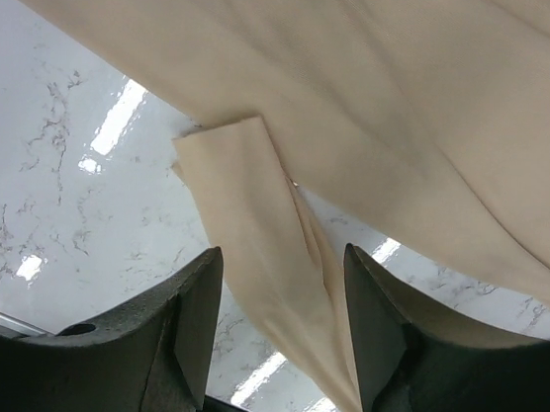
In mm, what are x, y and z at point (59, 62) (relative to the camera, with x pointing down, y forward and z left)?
(-83, 227, 125)

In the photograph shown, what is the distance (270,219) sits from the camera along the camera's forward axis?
11.02 inches

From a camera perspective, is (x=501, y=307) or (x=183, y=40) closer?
(x=183, y=40)

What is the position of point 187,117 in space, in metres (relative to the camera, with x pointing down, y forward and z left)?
(-0.057, 0.248, 0.055)

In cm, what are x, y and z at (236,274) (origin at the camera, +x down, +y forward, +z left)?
(5.3, 30.4, 3.0)

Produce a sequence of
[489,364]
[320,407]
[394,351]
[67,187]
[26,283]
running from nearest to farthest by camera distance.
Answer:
[489,364] < [394,351] < [67,187] < [26,283] < [320,407]

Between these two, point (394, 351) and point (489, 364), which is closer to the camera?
point (489, 364)

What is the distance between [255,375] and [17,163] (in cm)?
26.1

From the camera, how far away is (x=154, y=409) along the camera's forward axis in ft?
0.246

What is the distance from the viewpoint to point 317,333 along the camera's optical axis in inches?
13.43

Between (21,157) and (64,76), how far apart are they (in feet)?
0.203

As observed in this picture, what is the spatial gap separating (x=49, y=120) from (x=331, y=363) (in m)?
0.294

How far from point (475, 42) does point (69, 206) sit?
0.948 feet

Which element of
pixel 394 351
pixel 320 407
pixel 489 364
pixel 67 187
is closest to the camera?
pixel 489 364

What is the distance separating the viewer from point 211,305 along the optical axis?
12.7cm

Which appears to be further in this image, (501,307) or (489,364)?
(501,307)

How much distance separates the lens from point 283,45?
23.2 centimetres

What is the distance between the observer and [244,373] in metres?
0.357

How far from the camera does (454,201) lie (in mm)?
291

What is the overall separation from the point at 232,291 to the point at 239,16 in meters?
0.200

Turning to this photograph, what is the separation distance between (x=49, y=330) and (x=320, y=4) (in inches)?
12.30

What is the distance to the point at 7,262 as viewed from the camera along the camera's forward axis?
281 millimetres

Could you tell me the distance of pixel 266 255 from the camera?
29.6 cm
